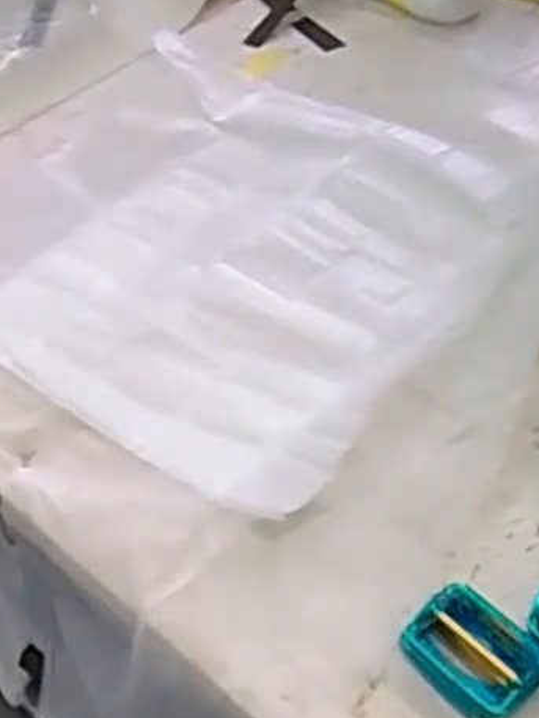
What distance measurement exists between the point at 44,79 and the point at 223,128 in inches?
6.82

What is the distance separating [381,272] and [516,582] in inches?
6.85

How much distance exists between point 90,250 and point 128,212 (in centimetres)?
3.5

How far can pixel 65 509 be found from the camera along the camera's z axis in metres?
0.430

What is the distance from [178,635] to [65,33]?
52.9cm

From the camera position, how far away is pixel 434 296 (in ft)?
1.586

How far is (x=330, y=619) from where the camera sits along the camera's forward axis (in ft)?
1.241

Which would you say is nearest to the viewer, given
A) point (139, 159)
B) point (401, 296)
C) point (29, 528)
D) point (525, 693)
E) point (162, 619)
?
point (525, 693)

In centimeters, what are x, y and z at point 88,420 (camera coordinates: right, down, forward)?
(-7.9, 2.7, 45.8)

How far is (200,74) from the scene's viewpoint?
2.018ft

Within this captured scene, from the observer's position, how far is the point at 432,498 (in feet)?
1.331

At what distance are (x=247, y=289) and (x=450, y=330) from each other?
0.342 ft

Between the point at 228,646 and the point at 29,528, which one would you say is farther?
the point at 29,528

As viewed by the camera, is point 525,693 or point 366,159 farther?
point 366,159

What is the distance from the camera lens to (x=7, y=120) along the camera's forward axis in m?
0.683

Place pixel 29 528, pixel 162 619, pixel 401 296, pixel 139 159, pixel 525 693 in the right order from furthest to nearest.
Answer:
pixel 139 159 > pixel 401 296 > pixel 29 528 > pixel 162 619 > pixel 525 693

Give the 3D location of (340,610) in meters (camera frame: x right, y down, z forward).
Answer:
(0.026, 0.091, 0.380)

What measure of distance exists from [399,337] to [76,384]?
149mm

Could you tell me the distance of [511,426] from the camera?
419mm

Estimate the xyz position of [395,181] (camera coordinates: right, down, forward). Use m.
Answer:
(0.067, -0.095, 0.539)

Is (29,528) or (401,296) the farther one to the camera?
(401,296)

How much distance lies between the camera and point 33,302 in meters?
0.530

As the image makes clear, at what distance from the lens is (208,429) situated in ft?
1.461
